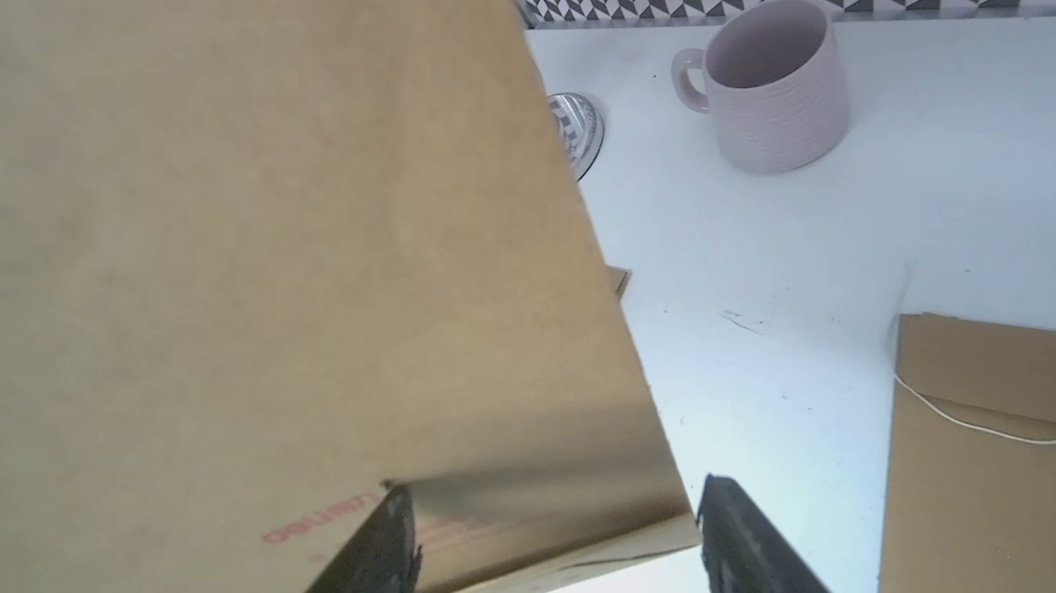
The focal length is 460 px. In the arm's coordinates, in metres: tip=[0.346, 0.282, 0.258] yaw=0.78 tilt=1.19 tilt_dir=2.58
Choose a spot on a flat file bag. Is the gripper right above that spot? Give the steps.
Flat file bag: pixel (1019, 485)
Going straight down, the gripper lands at: (549, 502)
Offset right in the image ≈ 0.138 m
Offset up in the image ≈ 0.035 m
Image right, in the arm's axes = (cos(yaw), sin(yaw)) = (cos(0.78), sin(0.78)) = (0.711, 0.703)
Image up, in the arm's axes = (-sin(yaw), cos(yaw)) = (-0.703, 0.711)
Move = offset right * image right + offset up * image up = 0.138 * (0.711, 0.703) + 0.035 * (-0.703, 0.711) = (0.074, 0.122) m
Goal = tip + move = (0.346, 0.282) + (0.074, 0.122) = (0.420, 0.404) m
Length of the move = sqrt(0.074^2 + 0.122^2) = 0.143 m
Lined up (within 0.02 m)? 0.143 >= 0.02, so no
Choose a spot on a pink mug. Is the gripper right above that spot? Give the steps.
Pink mug: pixel (776, 89)
Going straight down, the gripper lands at: (549, 502)
Offset right in the image ≈ 0.103 m
Offset up in the image ≈ 0.261 m
Image right, in the arm's axes = (cos(yaw), sin(yaw)) = (cos(0.78), sin(0.78)) = (0.711, 0.703)
Image up, in the arm's axes = (-sin(yaw), cos(yaw)) = (-0.703, 0.711)
Move = offset right * image right + offset up * image up = 0.103 * (0.711, 0.703) + 0.261 * (-0.703, 0.711) = (-0.110, 0.258) m
Goal = tip + move = (0.346, 0.282) + (-0.110, 0.258) = (0.236, 0.540) m
Length of the move = sqrt((-0.110)^2 + 0.258^2) = 0.280 m
Lined up (within 0.02 m)? 0.280 >= 0.02, so no
